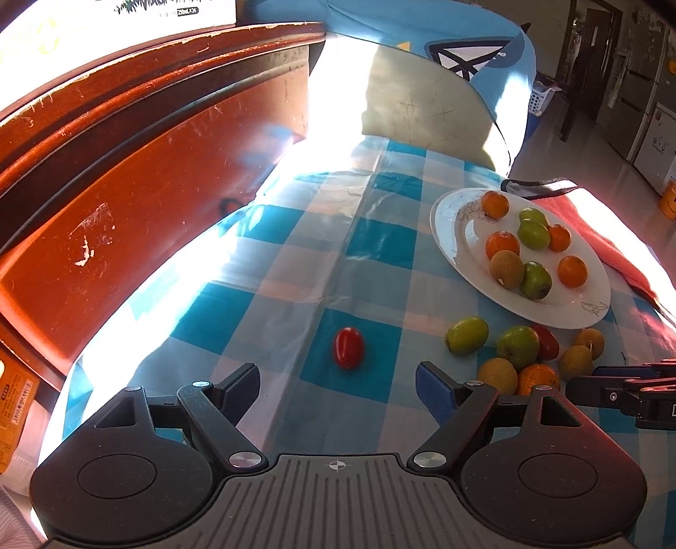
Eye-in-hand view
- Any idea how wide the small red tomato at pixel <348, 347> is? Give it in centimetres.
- It's about 2.0 centimetres across.
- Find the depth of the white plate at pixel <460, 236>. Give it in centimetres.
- About 27.3 centimetres from the camera.
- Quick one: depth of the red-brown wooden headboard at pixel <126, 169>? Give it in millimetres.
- 154 millimetres or so.
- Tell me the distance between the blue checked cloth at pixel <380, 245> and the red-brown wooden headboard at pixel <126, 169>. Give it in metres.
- ~0.207 metres
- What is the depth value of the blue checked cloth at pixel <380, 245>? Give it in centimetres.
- Approximately 26.8 centimetres.
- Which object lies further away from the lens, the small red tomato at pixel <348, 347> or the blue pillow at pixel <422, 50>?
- The blue pillow, it's more distant.
